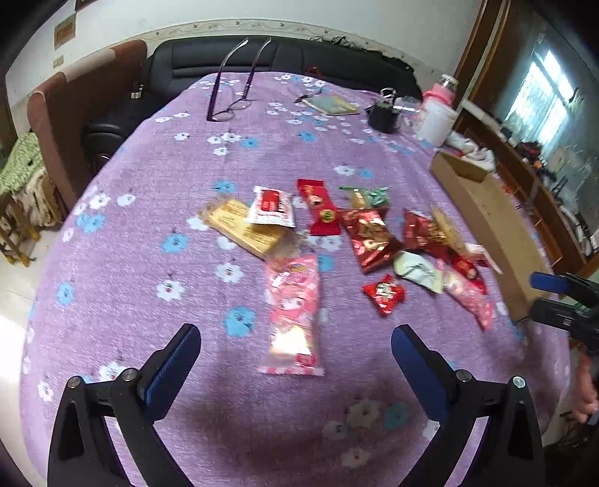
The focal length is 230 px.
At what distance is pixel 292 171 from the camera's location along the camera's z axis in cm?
26.0

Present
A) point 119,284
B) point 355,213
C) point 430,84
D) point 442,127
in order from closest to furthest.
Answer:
point 119,284 < point 355,213 < point 442,127 < point 430,84

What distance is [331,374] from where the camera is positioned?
146 mm

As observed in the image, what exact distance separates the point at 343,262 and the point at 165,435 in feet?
0.648

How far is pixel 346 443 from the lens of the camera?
0.117m

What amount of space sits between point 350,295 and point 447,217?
0.630ft

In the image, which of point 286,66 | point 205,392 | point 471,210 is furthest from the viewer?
point 286,66

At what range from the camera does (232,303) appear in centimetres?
16.2

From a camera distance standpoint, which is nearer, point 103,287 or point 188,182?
point 103,287

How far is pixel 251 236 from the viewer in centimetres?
18.4

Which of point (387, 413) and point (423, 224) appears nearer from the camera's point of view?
point (387, 413)

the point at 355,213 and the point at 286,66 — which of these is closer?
the point at 355,213

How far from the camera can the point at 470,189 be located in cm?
34.9

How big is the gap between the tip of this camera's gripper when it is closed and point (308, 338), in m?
0.019

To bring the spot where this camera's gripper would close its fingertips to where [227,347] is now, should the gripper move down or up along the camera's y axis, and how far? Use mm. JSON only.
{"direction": "down", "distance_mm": 26}

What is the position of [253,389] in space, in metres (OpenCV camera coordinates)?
(-0.028, 0.086, 0.131)

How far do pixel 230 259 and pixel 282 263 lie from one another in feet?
0.138

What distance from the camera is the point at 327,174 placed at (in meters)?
0.270

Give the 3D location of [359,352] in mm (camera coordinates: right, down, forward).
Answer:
(48, 71, 159)

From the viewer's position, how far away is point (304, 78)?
491 mm

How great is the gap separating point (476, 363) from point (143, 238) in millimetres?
345

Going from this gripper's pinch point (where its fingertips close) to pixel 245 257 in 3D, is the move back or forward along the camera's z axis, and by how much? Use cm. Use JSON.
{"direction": "forward", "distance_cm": 5.5}

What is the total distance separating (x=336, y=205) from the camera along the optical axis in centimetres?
24.1

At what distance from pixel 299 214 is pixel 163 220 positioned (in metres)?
0.133

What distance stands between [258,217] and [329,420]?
0.534 ft

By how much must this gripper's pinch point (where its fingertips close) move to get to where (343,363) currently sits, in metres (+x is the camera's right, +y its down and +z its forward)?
(0.035, 0.042, 0.021)

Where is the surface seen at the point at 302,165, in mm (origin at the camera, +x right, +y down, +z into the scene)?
(8, -116, 271)
